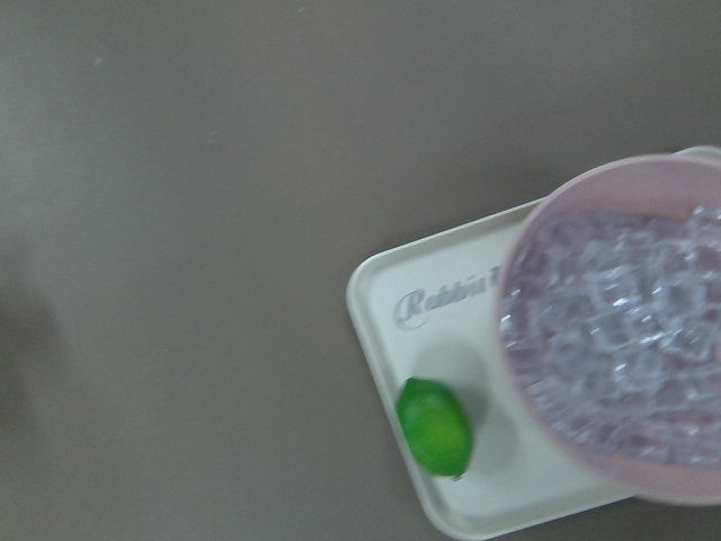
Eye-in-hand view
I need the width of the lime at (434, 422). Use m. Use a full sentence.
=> Width-wise, the lime at (434, 422) comes in at 0.042 metres.
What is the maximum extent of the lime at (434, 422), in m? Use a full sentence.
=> The object referred to as the lime at (434, 422) is roughly 0.069 metres long.
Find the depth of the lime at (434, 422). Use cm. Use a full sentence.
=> The z-distance from the camera to the lime at (434, 422) is 34.6 centimetres.
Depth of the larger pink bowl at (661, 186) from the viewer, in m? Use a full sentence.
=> The estimated depth of the larger pink bowl at (661, 186) from the camera is 0.312 metres.
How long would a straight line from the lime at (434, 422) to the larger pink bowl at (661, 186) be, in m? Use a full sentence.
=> The real-world distance between the lime at (434, 422) and the larger pink bowl at (661, 186) is approximately 0.202 metres.
